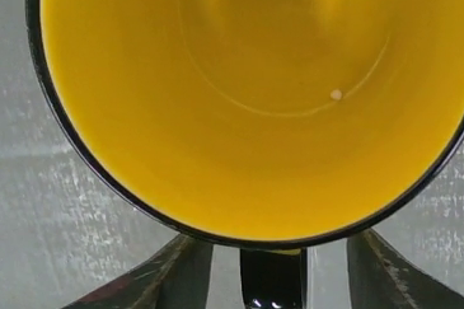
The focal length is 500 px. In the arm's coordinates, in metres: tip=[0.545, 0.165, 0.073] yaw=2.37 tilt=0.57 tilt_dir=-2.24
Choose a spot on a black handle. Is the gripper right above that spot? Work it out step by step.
Black handle: at (273, 274)
Where the gripper would land: (279, 230)
Error right in the image ≈ 0.001 m
Error up in the image ≈ 0.002 m
Image right, in the arm's axes = (cos(yaw), sin(yaw)) = (cos(2.37), sin(2.37)) = (-0.717, 0.697)
Image up, in the arm's axes = (-sin(yaw), cos(yaw)) = (-0.697, -0.717)
Move = error right · image right + error up · image up = 0.001 · (-0.717, 0.697) + 0.002 · (-0.697, -0.717) = (-0.002, -0.001) m
Goal = tip + move = (0.545, 0.165) + (-0.002, -0.001) = (0.543, 0.164) m
Distance to move = √((-0.002)² + (-0.001)²) = 0.002 m
Lined up (within 0.02 m)? 0.002 < 0.02, so yes
